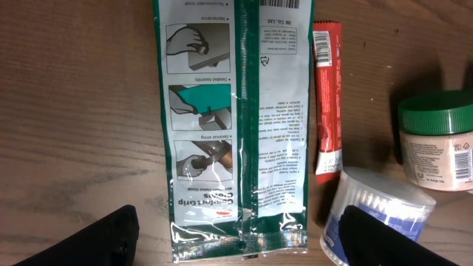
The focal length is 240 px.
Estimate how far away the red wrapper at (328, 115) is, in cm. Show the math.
True span ≈ 15.4 cm
Endpoints: (327, 23), (330, 179)
Span in pixels = sqrt((330 - 327)^2 + (179 - 23)^2) = 156 px
Depth = focal length * true span / span in pixels = 240 * 15.4 / 156 = 23.7 cm
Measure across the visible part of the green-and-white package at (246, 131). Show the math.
True span ≈ 13.2 cm
Endpoints: (163, 131), (307, 131)
Span in pixels = 307 - 163 = 144 px
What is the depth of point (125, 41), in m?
0.196
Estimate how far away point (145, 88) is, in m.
0.206
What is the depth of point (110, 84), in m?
0.200
